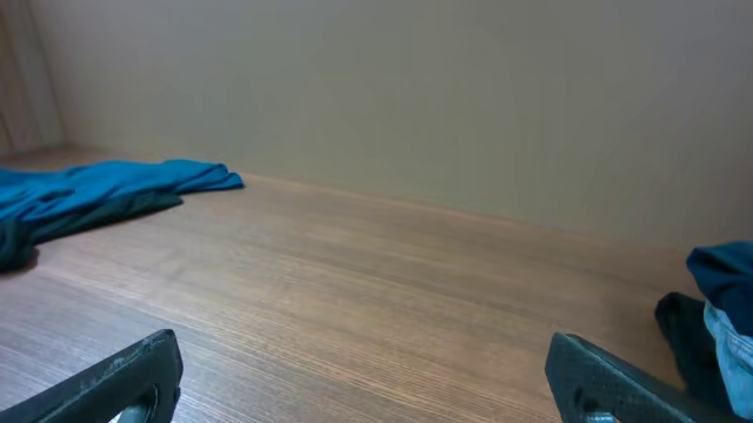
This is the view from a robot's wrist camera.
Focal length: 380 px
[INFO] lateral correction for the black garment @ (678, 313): Right by 30.0 centimeters.
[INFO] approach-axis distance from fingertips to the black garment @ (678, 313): 22.8 centimeters.
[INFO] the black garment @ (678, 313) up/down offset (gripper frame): Down by 17.6 centimeters.
